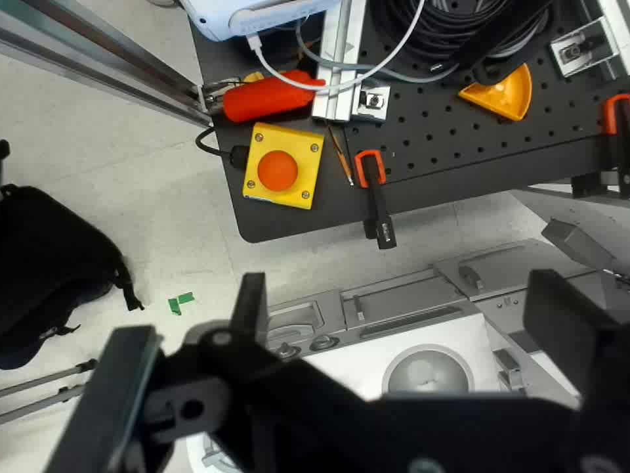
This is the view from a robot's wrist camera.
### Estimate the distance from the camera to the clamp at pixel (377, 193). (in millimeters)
~517 mm

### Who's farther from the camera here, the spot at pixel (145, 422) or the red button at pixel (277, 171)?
The red button at pixel (277, 171)

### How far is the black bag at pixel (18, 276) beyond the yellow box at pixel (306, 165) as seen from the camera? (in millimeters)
~633 mm

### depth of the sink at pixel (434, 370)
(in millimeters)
~869 mm

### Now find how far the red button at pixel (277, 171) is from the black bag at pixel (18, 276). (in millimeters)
~944 mm

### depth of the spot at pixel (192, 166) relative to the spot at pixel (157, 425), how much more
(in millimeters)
~1199 mm

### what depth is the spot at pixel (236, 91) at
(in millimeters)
~493 mm

